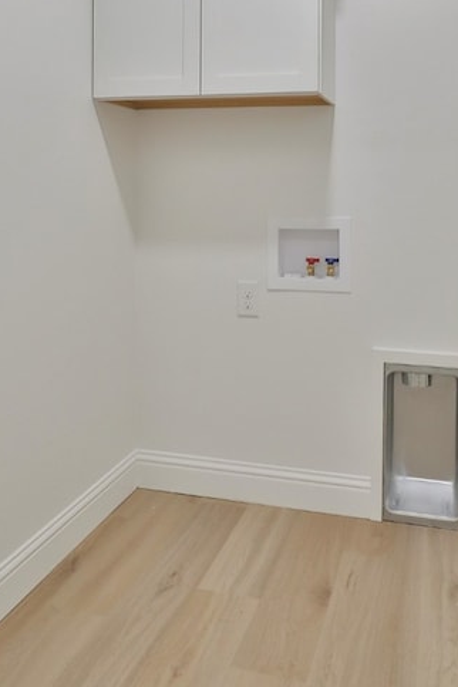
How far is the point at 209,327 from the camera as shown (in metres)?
2.53

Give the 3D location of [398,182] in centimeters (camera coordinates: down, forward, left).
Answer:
(-55, 221, -58)

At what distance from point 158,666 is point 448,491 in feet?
3.90

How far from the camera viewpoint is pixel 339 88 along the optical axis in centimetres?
221

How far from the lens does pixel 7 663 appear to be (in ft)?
5.93

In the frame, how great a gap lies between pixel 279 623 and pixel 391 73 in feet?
5.56

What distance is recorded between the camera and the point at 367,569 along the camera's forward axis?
84.8 inches

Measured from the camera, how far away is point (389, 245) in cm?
227

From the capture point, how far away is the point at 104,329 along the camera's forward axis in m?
2.38

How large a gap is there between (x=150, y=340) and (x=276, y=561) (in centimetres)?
90

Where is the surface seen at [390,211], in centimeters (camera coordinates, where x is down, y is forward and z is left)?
(-46, 224, -55)

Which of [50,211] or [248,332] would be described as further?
[248,332]

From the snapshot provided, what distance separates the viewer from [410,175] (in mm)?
2199

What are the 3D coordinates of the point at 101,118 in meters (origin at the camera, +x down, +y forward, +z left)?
(-0.77, 2.22, 0.43)

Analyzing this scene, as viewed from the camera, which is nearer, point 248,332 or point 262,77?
point 262,77

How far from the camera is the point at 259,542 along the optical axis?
2.32 m

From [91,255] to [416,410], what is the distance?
126 centimetres

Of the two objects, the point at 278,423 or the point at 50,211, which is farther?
the point at 278,423

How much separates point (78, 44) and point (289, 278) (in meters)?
1.06

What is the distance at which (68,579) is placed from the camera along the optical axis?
2.14 meters

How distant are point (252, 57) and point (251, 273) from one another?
0.78 metres
